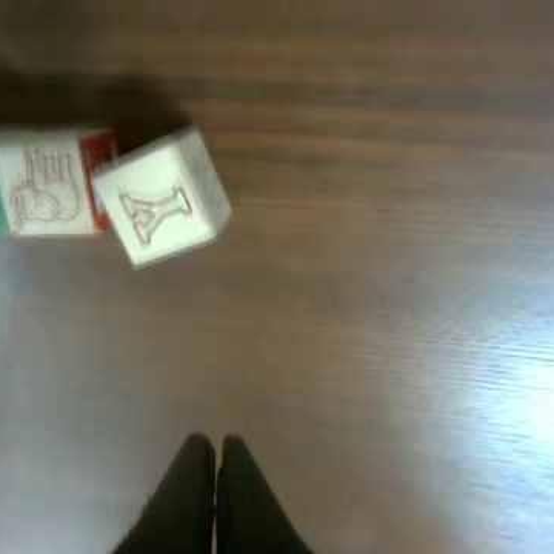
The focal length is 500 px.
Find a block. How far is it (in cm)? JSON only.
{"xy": [160, 191], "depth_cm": 14.2}
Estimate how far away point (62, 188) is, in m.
0.148
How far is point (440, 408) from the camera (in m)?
0.182
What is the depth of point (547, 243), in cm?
15.1
